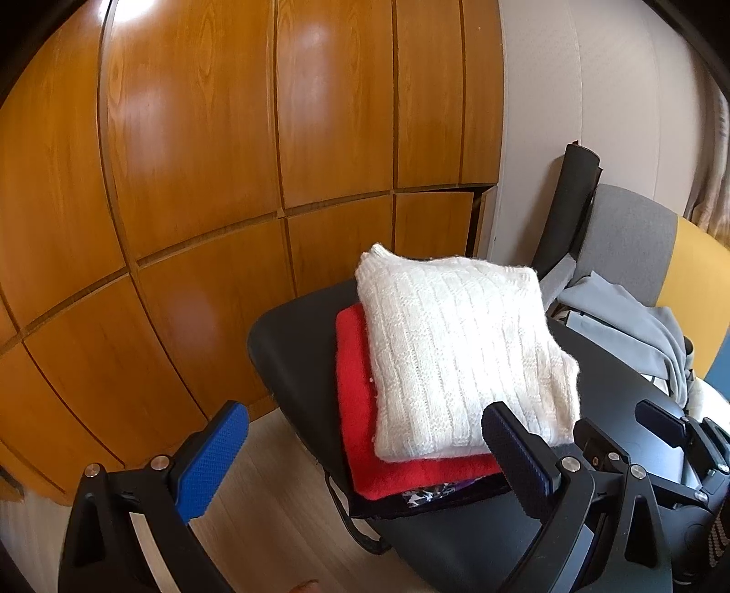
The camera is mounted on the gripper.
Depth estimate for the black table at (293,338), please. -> 20.9 in
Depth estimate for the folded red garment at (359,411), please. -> 11.3 in
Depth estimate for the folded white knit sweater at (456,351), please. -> 10.3 in
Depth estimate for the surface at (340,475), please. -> 12.7 in
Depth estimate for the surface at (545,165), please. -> 41.2 in
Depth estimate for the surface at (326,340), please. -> 20.4 in
